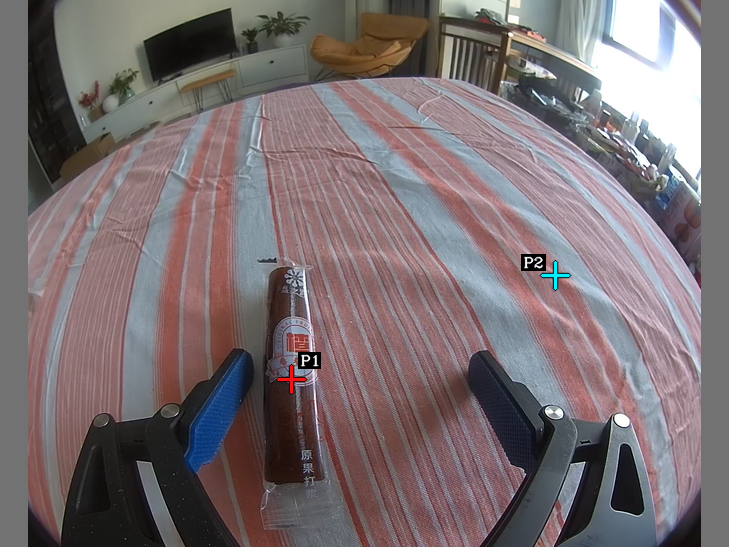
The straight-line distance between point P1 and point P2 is 15.7 cm.
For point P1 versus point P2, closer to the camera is point P1.
